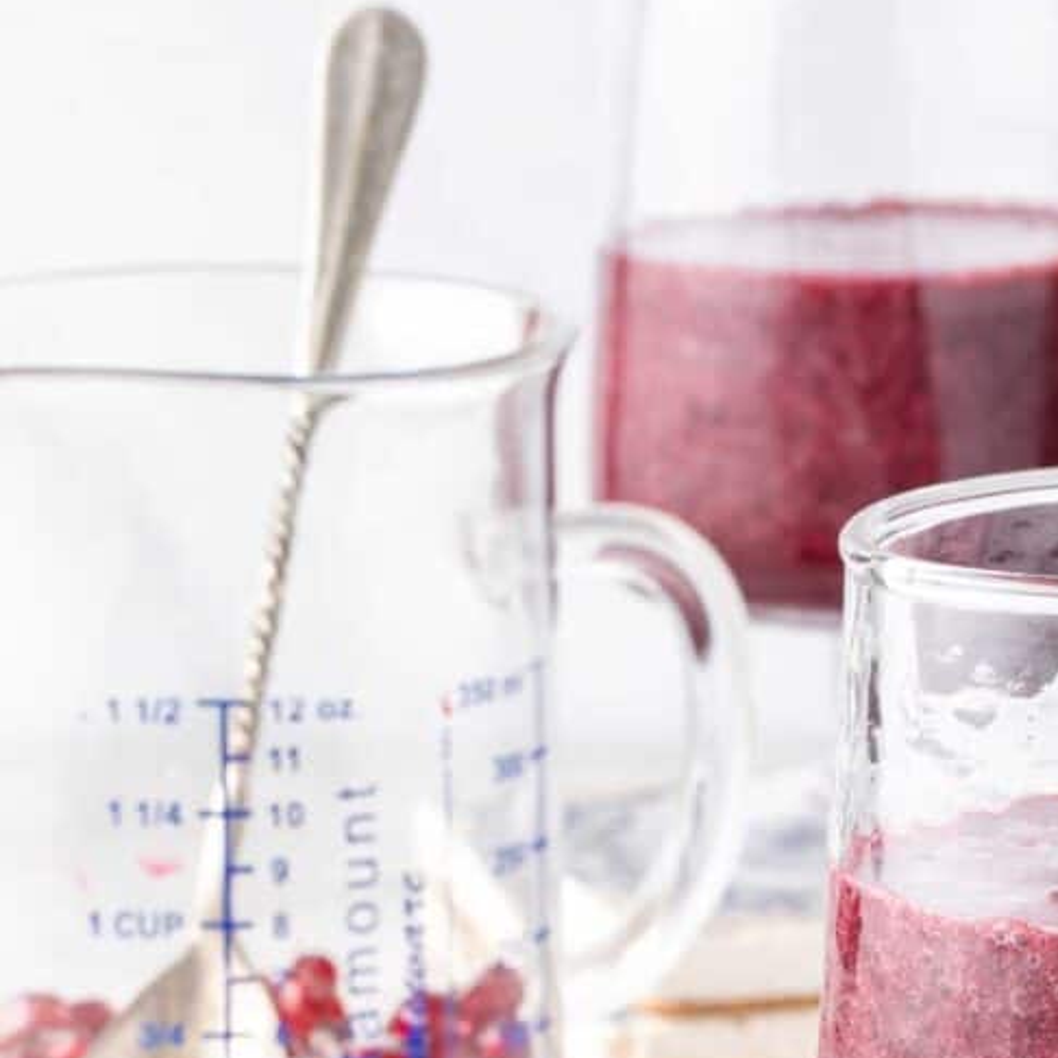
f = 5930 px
Prompt: How far into the scene is the long-handled spoon at (x=216, y=976), counting from the camera (cm)? Round it.
Response: Approximately 68 cm.

Prompt: Let me know whether the surface at (x=458, y=712) is farther from the camera than 29 cm. Yes or no?
Response: Yes.

Prompt: The spoon handle at (x=331, y=299) is how far from the camera (cm)? Round it.
Response: Approximately 69 cm.

Prompt: How far are the spoon handle at (x=331, y=299) and the surface at (x=273, y=1011) from each other (cm)? Round it.
Response: Approximately 9 cm.

